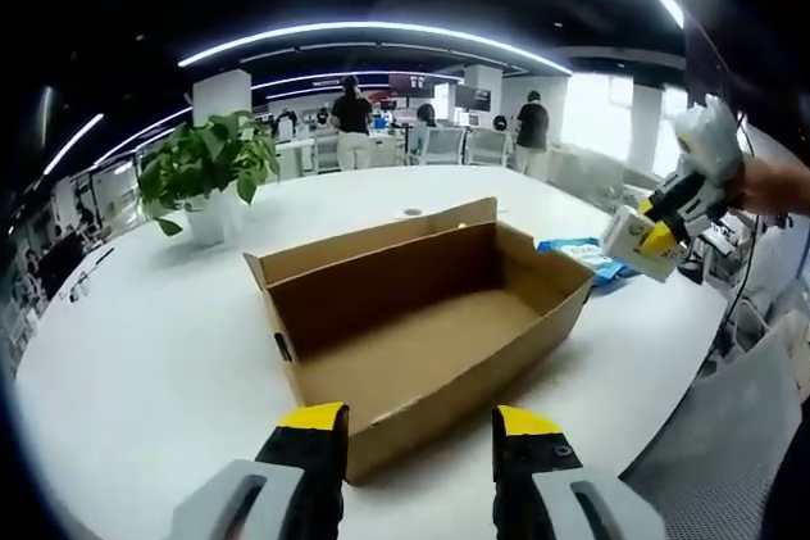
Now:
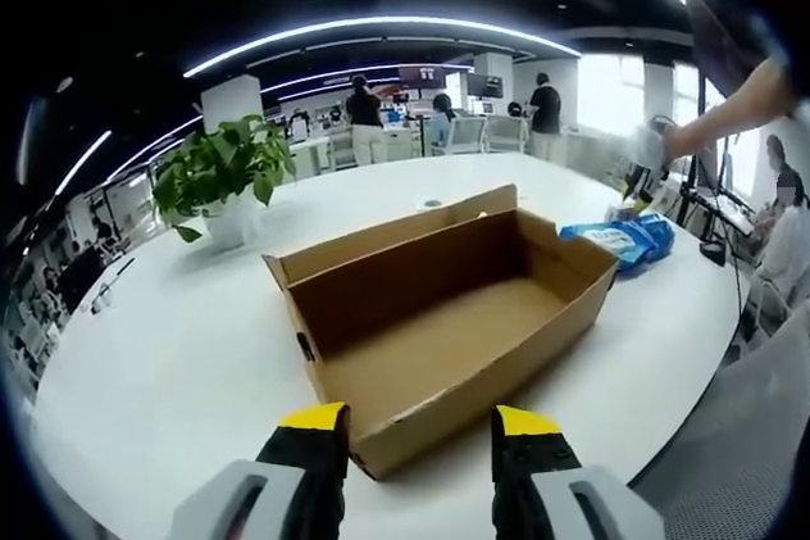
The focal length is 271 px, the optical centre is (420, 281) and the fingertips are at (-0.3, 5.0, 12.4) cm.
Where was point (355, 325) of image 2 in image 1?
[333, 328]
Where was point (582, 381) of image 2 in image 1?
[555, 391]
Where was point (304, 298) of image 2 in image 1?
[282, 299]
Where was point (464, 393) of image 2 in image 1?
[440, 398]
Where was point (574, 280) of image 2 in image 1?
[550, 293]
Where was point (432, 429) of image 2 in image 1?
[409, 433]
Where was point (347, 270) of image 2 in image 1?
[327, 273]
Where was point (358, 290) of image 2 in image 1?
[337, 294]
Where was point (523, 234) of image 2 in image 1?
[501, 246]
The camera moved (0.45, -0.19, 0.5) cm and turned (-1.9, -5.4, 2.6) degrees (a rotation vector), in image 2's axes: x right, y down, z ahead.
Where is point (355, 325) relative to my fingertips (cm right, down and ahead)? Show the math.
Match in image 1: (333, 328)
Lens distortion: small
Corrected for the turn = (333, 328) rotated by (1.9, 5.4, -2.6) degrees = (363, 321)
Disparity in x = 363 - 355 = 8 px, too small to triangulate
Depth ≈ 28.1 cm
Right of the camera ≈ -7.0 cm
Down from the camera ≈ 4.7 cm
Offset = (right, down, depth) - fingertips = (-7.0, 4.7, 28.1) - (-0.3, 5.0, 12.4) = (-6.7, -0.3, 15.7) cm
If I closed now, would that point be between the fingertips? no
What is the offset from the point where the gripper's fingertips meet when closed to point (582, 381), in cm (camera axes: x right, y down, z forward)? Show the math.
Match in image 1: (555, 391)
Lens distortion: too large to triangulate
Depth ≈ 21.5 cm
Right of the camera ≈ 15.7 cm
Down from the camera ≈ 9.7 cm
Offset = (right, down, depth) - fingertips = (15.7, 9.7, 21.5) - (-0.3, 5.0, 12.4) = (16.0, 4.7, 9.1) cm
If I closed now, would that point be between the fingertips? no
